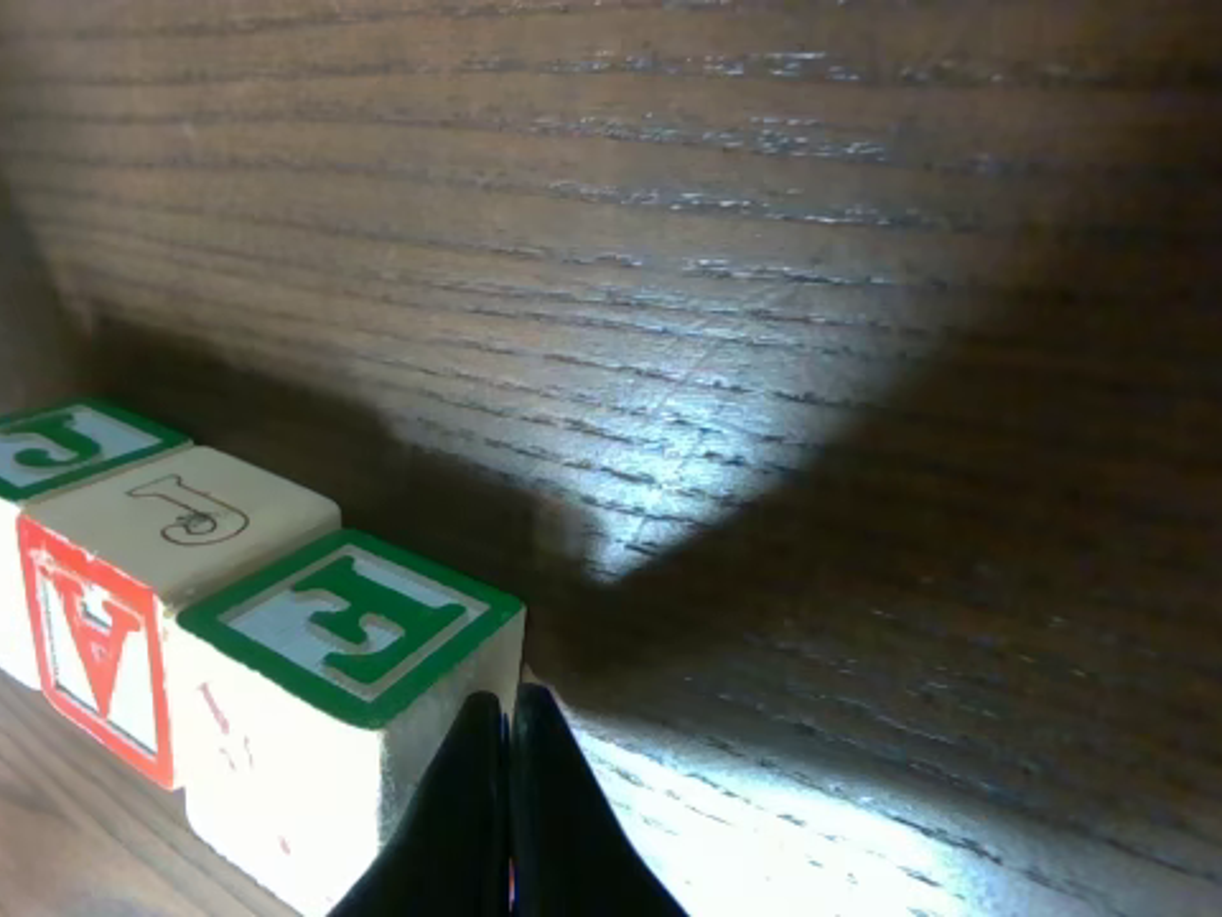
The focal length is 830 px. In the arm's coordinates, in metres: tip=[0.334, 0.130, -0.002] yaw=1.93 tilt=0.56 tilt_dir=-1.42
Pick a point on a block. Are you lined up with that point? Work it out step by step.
Block: pixel (337, 650)
Spot straight below the gripper: (539, 706)
Offset right in the image ≈ -0.013 m
Offset up in the image ≈ 0.016 m
Image right, in the arm's axes = (cos(yaw), sin(yaw)) = (cos(1.93), sin(1.93)) = (-0.352, 0.936)
Image up, in the arm's axes = (-sin(yaw), cos(yaw)) = (-0.936, -0.352)
Move = offset right · image right + offset up · image up = -0.013 · (-0.352, 0.936) + 0.016 · (-0.936, -0.352) = (-0.010, -0.018) m
Target = tip + move = (0.334, 0.130) + (-0.010, -0.018) = (0.324, 0.112) m
Distance to move = √((-0.010)² + (-0.018)²) = 0.021 m
Lined up (within 0.02 m)? 0.021 ≥ 0.02, so no
